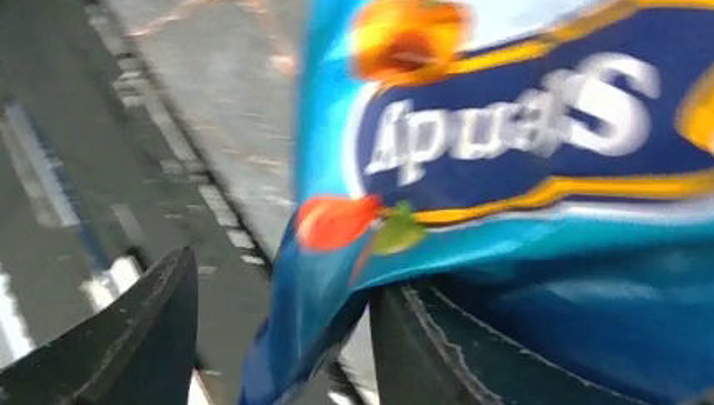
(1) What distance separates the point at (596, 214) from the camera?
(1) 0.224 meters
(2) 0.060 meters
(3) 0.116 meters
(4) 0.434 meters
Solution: (3)
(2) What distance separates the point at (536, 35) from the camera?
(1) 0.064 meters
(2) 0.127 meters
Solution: (2)
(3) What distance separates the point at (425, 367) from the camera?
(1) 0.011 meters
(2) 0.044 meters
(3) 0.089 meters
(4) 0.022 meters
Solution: (3)
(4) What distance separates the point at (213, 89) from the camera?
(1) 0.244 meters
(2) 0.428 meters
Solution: (1)
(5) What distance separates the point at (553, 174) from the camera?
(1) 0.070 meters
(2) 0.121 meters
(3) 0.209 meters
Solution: (2)
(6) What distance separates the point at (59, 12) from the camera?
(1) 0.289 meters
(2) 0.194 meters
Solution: (1)
